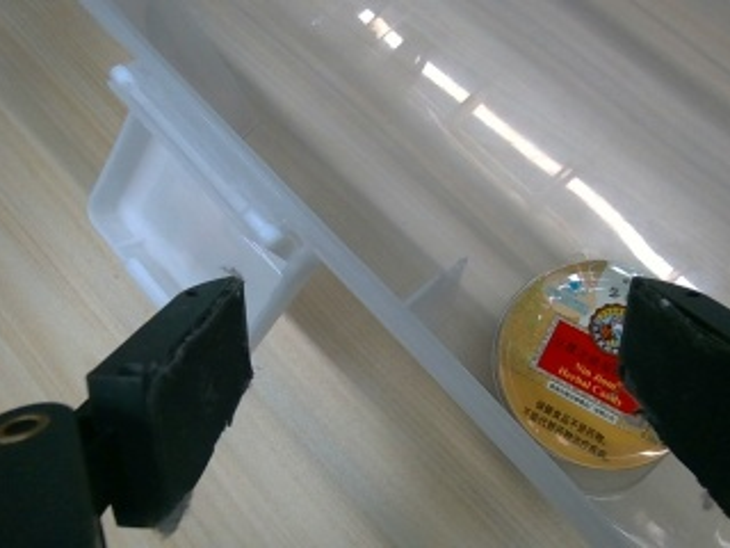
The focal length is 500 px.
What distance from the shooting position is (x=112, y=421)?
0.066 m

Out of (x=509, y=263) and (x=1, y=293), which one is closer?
(x=509, y=263)

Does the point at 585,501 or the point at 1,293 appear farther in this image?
the point at 1,293

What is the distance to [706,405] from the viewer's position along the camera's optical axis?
7.2 centimetres

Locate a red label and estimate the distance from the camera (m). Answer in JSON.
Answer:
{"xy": [571, 366], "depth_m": 0.159}

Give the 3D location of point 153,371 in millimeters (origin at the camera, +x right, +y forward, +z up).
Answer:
(-27, 66, -13)

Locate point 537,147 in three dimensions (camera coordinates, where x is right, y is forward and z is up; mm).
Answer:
(73, 207, 54)

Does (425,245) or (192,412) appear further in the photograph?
(425,245)

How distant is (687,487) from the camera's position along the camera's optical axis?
0.173 metres

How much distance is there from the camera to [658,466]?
0.176 metres

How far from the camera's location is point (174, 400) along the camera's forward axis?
7.0cm

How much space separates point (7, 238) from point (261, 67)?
13.7 centimetres

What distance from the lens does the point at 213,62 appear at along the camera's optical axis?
0.773ft

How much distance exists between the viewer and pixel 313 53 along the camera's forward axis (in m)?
0.230

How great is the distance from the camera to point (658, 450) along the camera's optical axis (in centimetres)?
15.1

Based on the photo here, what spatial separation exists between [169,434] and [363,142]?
170mm

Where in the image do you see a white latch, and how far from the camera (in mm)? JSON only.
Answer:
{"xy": [176, 215], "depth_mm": 143}

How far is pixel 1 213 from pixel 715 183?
1.018 feet

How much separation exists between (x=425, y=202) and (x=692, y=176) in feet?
0.362
